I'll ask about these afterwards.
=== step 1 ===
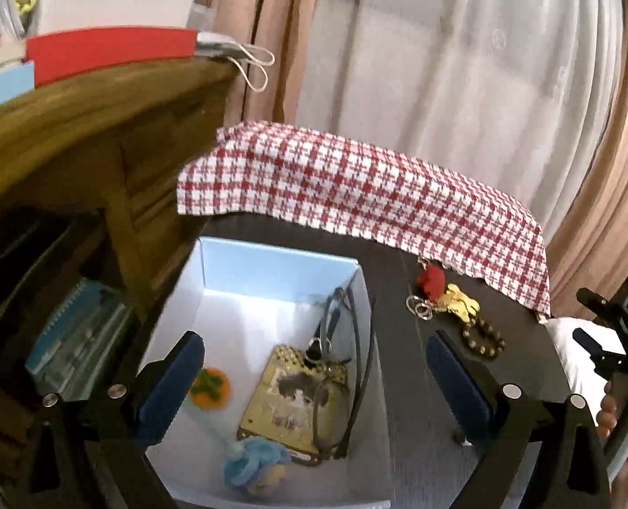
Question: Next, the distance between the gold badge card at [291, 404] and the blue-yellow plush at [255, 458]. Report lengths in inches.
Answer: Just about 2.8in.

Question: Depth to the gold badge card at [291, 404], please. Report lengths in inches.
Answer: Roughly 7.9in from the viewpoint.

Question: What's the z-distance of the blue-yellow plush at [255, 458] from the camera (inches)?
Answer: It's 5.2in away.

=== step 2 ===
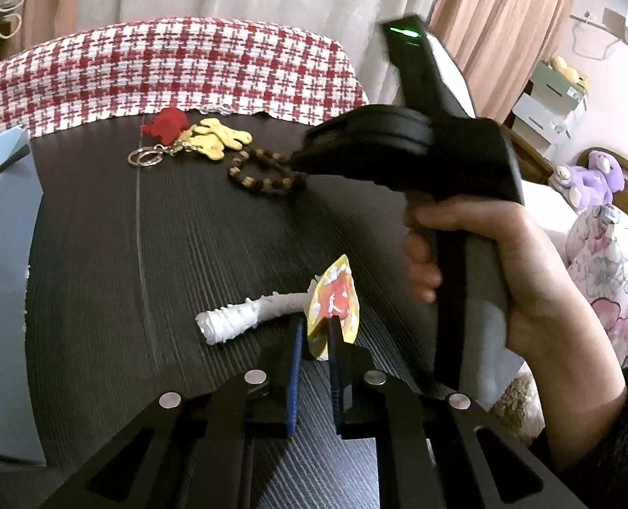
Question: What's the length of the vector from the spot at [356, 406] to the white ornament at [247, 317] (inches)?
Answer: I get 3.1in.

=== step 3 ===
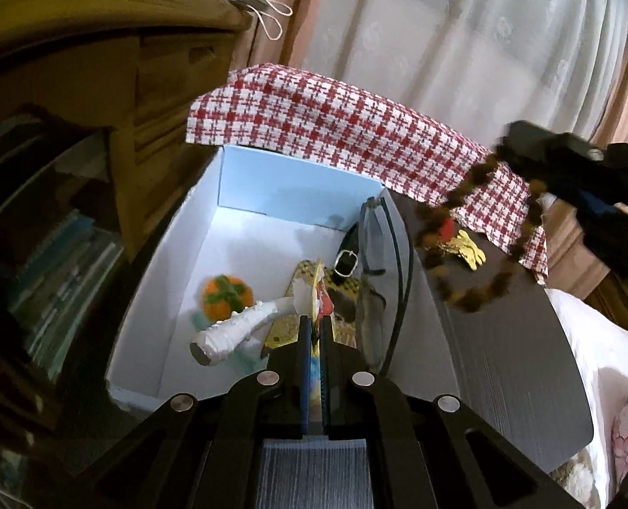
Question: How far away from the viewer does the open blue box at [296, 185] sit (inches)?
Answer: It's 9.7in away.

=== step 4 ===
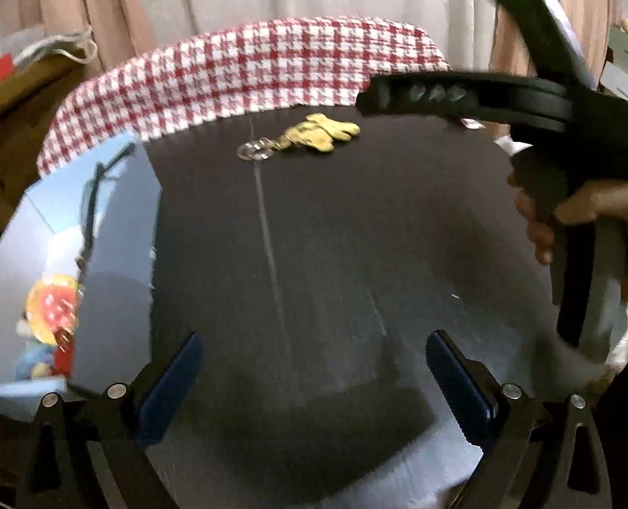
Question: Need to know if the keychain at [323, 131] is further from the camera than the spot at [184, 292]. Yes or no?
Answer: Yes.

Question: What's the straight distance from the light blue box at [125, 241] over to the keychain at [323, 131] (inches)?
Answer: It's about 8.0in.

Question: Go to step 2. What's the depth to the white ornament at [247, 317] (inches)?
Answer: Maybe 5.3in.

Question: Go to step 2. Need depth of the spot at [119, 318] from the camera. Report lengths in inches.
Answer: It's about 4.7in away.

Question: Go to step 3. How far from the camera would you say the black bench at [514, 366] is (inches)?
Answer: That's 8.9in.

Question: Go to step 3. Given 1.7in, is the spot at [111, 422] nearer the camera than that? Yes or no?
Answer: No.

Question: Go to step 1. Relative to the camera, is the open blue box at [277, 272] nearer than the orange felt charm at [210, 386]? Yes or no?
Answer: No.

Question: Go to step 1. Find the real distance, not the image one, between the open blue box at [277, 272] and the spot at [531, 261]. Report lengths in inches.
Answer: That's roughly 17.3in.

